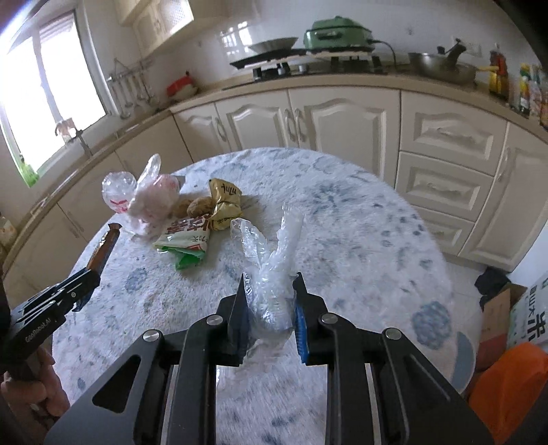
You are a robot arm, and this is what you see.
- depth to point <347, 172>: 27 cm
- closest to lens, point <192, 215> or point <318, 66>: Point <192, 215>
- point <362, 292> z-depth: 15 cm
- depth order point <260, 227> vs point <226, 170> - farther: Point <226, 170>
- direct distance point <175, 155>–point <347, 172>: 123 cm
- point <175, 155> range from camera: 121 cm
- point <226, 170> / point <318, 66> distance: 76 cm
